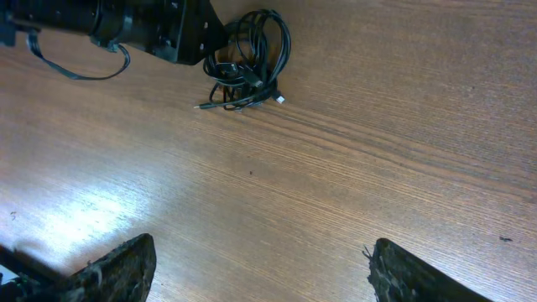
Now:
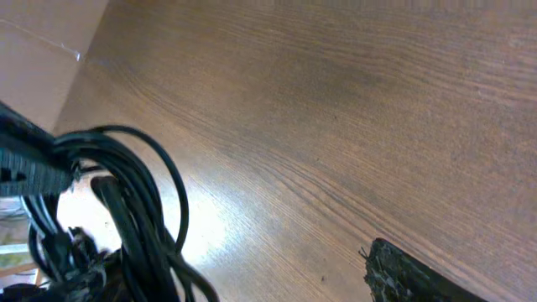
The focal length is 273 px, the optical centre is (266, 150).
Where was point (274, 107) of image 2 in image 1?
hidden
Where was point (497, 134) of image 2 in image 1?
[348, 25]
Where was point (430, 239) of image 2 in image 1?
[320, 112]
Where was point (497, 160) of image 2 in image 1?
[351, 43]
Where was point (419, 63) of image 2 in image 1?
out of view
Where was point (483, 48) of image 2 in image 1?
out of view
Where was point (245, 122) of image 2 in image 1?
[150, 63]
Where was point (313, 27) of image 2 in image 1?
out of view
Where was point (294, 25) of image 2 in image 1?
out of view
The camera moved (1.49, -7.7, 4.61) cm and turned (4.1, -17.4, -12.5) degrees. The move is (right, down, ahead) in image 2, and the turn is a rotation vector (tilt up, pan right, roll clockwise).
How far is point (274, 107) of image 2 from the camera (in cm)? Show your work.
Same point in image 1: hidden, so can't triangulate
Estimated depth ≈ 36.9 cm
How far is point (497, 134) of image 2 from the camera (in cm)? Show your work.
Same point in image 1: (348, 25)
Lens distortion: small
With the camera's turn undone = (348, 25) rotated by (-4.1, 17.4, 12.5) degrees = (475, 62)
Parallax in y = 62 - 134 = -72 px
Pixels from centre = 62 - 150 = -88 px
Depth = (focal length · move down - pixels from centre · move ahead) / parallax = (273 · (-7.7) - (-88) · 4.61) / (-72) = (-2102.1 - (-405.68)) / (-72) = -1696.42 / (-72) = 23.6 cm
